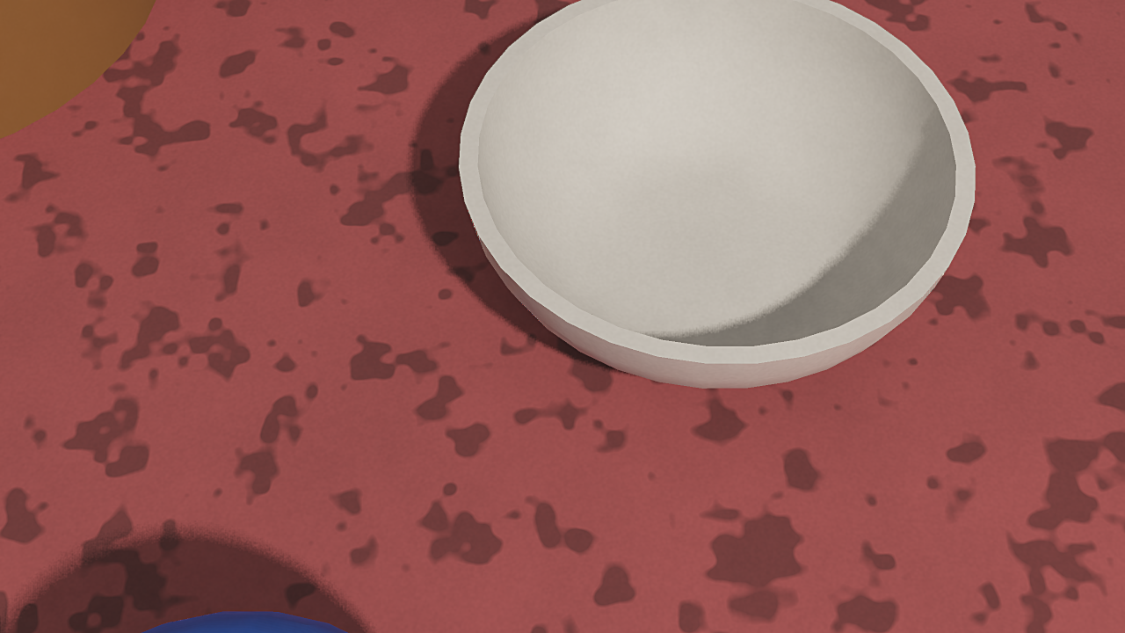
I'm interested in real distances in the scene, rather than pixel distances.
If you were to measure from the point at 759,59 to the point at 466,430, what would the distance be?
0.283ft

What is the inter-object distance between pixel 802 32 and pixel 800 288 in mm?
46

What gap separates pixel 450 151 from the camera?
10.51 inches

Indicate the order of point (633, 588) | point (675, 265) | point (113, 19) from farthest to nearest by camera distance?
point (113, 19), point (675, 265), point (633, 588)

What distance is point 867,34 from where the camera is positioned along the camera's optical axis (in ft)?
0.80

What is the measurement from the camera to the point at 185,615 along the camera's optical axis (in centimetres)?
21.4

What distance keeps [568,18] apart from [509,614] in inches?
4.00

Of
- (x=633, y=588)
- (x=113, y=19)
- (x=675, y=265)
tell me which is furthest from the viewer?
(x=113, y=19)

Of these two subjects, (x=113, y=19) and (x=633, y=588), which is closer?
(x=633, y=588)

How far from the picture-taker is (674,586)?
0.22 metres

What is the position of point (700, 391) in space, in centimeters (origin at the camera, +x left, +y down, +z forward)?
(-2.3, 1.2, 23.6)

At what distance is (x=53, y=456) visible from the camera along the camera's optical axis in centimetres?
23.0

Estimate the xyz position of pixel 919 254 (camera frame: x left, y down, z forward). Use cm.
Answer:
(-5.7, -1.0, 22.9)

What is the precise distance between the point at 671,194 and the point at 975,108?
64mm

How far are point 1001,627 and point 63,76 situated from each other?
0.19 m

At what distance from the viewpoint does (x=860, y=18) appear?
0.25 meters

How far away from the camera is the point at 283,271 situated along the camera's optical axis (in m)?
0.25

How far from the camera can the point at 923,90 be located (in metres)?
0.24

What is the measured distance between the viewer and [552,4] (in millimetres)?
290

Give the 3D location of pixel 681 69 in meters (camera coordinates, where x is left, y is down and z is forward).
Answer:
(-0.022, -0.045, 0.259)

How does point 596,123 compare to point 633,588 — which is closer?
point 633,588
